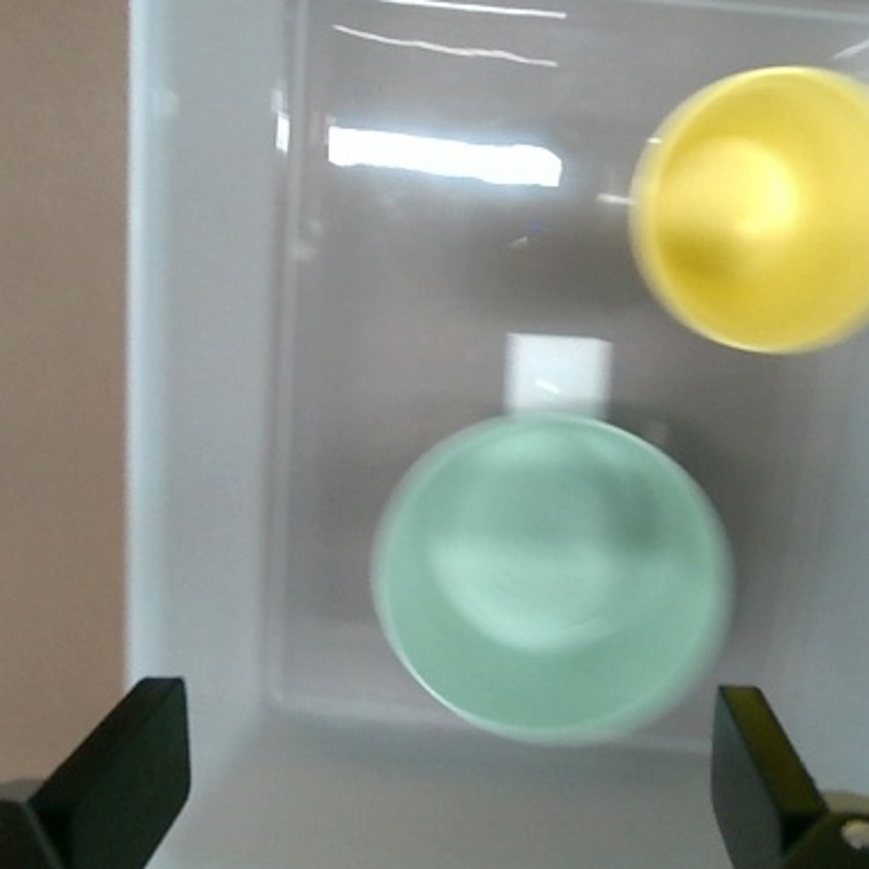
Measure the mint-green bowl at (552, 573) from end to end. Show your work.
Real size ≈ 13.8 cm
Opposite edges: (373, 580), (729, 580)
Apparent size = 729 - 373 = 356 px
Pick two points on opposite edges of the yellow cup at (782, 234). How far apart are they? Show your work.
Real size ≈ 7.8 cm
Opposite edges: (782, 67), (782, 350)
Apparent size = 350 - 67 = 283 px
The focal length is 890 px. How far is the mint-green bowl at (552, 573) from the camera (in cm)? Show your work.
Distance from the camera = focal length * real size / apparent size = 890 * 13.8 / 356 = 34.5 cm
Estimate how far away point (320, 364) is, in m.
0.341
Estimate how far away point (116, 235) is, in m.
0.333
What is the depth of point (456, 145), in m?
0.323
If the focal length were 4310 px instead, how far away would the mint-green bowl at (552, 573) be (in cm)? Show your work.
Distance from the camera = focal length * real size / apparent size = 4310 * 13.8 / 356 = 167.1 cm
